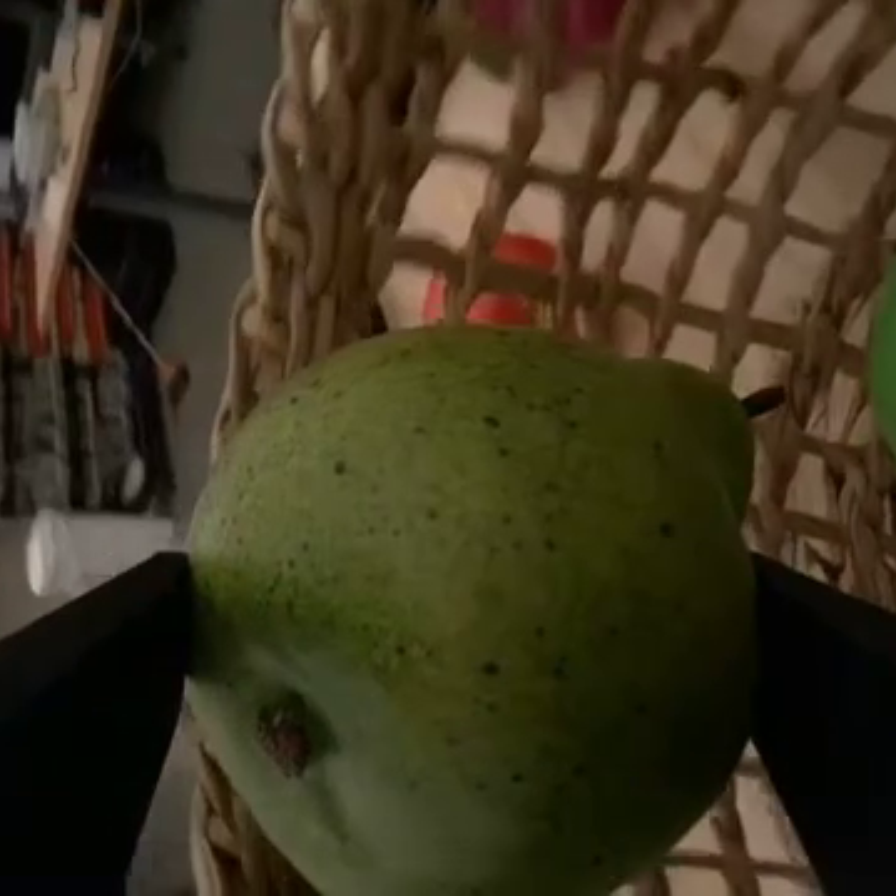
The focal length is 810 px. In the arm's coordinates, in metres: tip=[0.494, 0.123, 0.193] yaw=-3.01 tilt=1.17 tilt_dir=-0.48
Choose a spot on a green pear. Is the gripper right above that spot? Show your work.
Green pear: pixel (466, 586)
Going straight down, the gripper lands at: (471, 596)
Offset right in the picture ≈ 0.027 m
Offset up in the picture ≈ -0.001 m
Picture right, in the arm's axes = (cos(yaw), sin(yaw)) = (cos(-3.01), sin(-3.01)) = (-0.991, -0.131)
Picture up, in the arm's axes = (-sin(yaw), cos(yaw)) = (0.131, -0.991)
Move = offset right · picture right + offset up · picture up = 0.027 · (-0.991, -0.131) + (-0.001) · (0.131, -0.991) = (-0.027, -0.003) m
Goal = tip + move = (0.494, 0.123) + (-0.027, -0.003) = (0.467, 0.120) m
Length of the move = √((-0.027)² + (-0.003)²) = 0.027 m
Lined up (within 0.02 m)? 0.027 ≥ 0.02, so no
